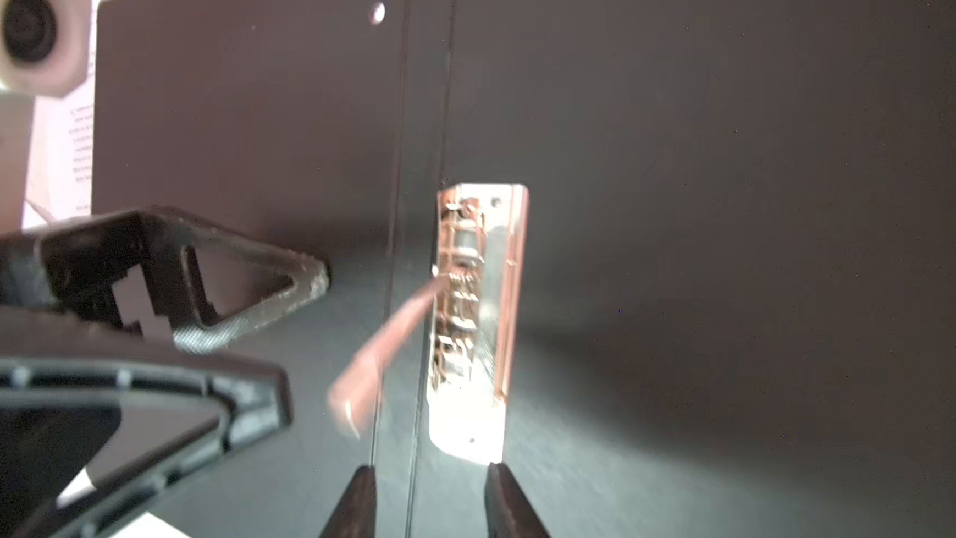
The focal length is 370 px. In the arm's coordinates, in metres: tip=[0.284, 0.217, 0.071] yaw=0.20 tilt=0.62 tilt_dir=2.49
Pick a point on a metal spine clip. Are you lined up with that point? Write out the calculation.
Metal spine clip: pixel (475, 317)
Spot straight below the gripper: (486, 408)
Offset right in the picture ≈ -0.003 m
Offset up in the picture ≈ 0.034 m
Picture right, in the arm's axes = (cos(yaw), sin(yaw)) = (cos(0.20), sin(0.20)) = (0.980, 0.199)
Picture up, in the arm's axes = (-sin(yaw), cos(yaw)) = (-0.199, 0.980)
Move = offset right · picture right + offset up · picture up = -0.003 · (0.980, 0.199) + 0.034 · (-0.199, 0.980) = (-0.010, 0.033) m
Goal = tip + move = (0.284, 0.217) + (-0.010, 0.033) = (0.274, 0.250) m
Distance to move = √((-0.010)² + 0.033²) = 0.034 m
Lined up (within 0.02 m)? 0.034 ≥ 0.02, so no
